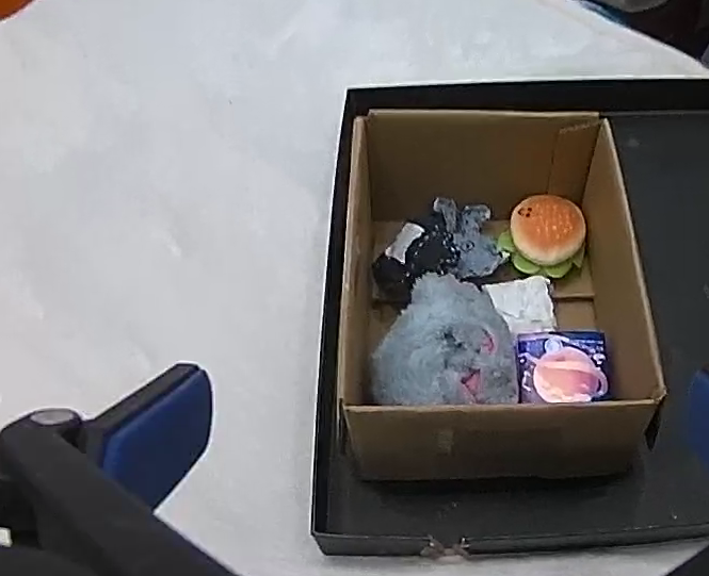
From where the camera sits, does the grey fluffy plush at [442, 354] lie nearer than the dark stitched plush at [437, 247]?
yes
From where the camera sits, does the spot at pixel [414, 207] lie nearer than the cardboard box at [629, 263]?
no
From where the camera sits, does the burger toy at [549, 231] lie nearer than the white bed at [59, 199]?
yes
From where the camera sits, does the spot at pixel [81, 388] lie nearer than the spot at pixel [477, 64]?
yes
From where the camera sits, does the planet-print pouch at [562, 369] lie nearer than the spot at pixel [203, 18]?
yes
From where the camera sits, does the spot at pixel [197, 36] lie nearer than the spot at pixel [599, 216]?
no
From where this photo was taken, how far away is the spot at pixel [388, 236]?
The spot at pixel [388, 236] sits about 51.6 cm away.
